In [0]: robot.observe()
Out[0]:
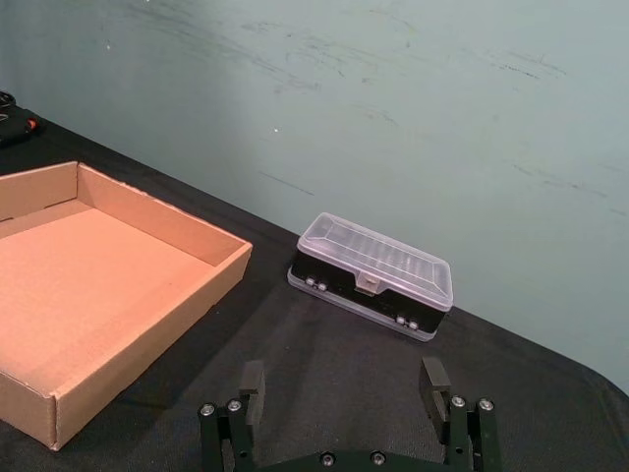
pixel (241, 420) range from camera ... 129 mm
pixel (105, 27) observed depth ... 779 mm
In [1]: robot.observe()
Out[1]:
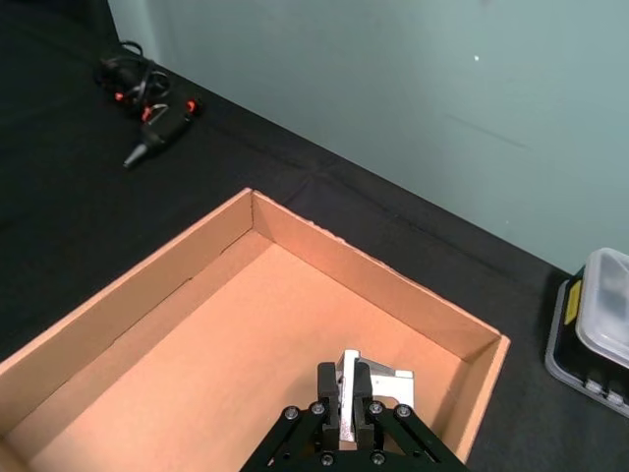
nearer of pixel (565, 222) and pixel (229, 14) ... pixel (565, 222)
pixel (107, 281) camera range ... 268 mm
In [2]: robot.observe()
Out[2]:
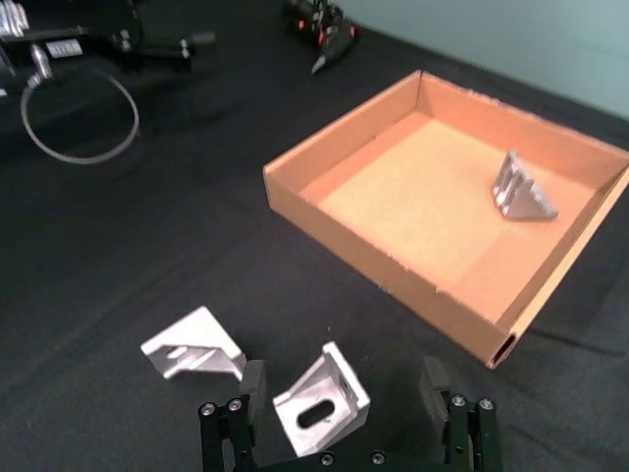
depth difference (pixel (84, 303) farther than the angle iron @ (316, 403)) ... 54 mm
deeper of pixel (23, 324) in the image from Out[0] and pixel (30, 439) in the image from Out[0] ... pixel (23, 324) in the image from Out[0]
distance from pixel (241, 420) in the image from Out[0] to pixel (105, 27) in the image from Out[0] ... 905 mm
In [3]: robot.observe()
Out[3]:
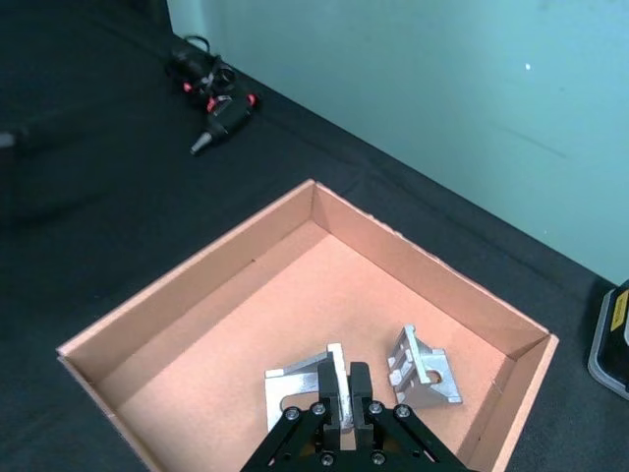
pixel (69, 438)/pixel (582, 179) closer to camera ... pixel (69, 438)
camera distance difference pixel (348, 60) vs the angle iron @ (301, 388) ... 545 mm
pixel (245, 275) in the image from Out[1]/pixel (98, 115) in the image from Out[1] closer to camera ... pixel (245, 275) in the image from Out[1]
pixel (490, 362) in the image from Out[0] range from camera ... 383 mm
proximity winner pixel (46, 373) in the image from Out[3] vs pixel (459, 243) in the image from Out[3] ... pixel (46, 373) in the image from Out[3]
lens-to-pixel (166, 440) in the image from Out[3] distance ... 207 mm
